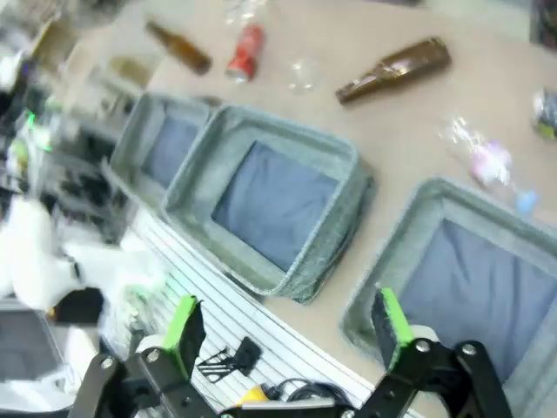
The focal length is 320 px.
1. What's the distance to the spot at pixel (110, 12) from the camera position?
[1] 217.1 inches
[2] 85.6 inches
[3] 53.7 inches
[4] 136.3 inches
4
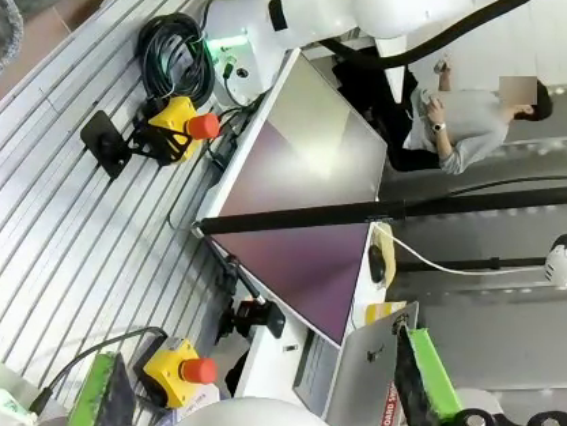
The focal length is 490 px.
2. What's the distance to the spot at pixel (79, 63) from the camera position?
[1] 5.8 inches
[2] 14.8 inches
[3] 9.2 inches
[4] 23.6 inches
4
